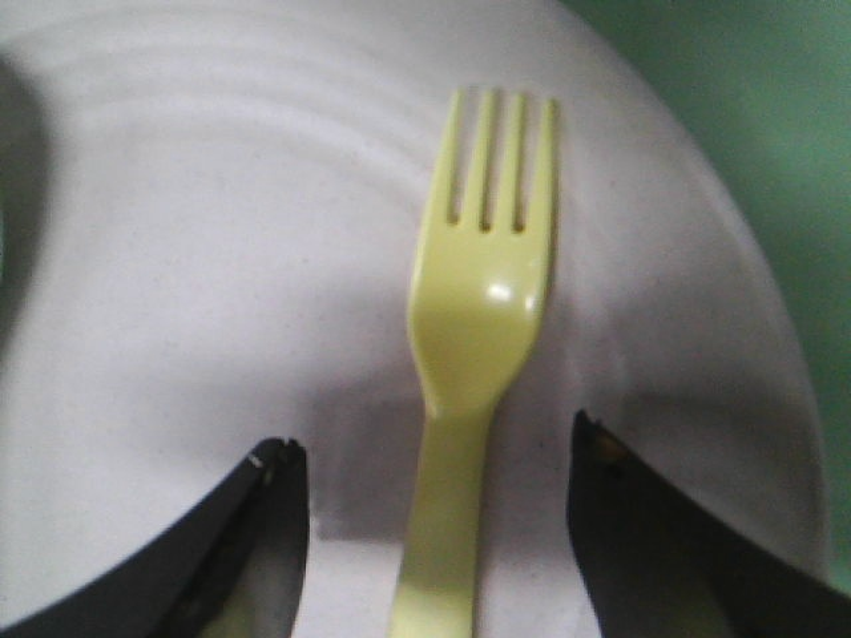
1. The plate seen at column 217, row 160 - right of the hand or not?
No
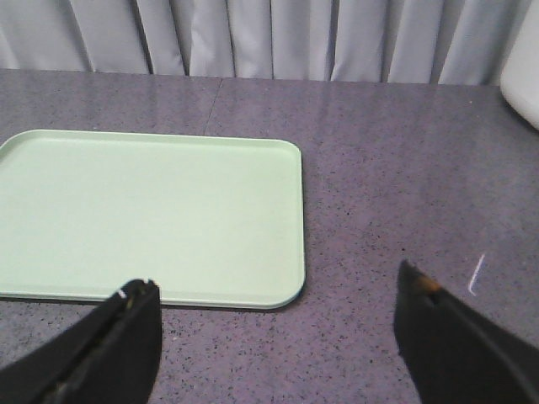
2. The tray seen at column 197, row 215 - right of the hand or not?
No
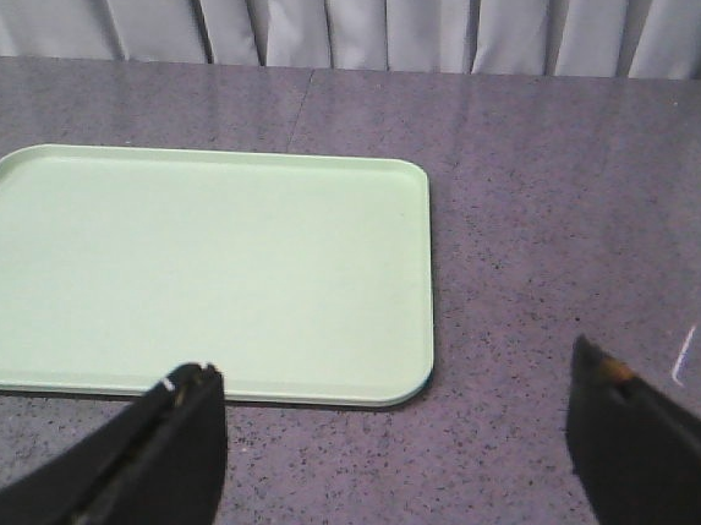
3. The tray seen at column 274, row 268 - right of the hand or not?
No
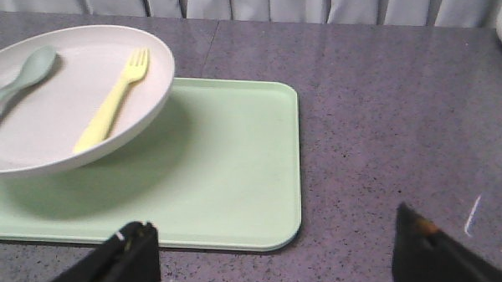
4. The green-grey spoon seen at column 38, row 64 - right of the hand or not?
No
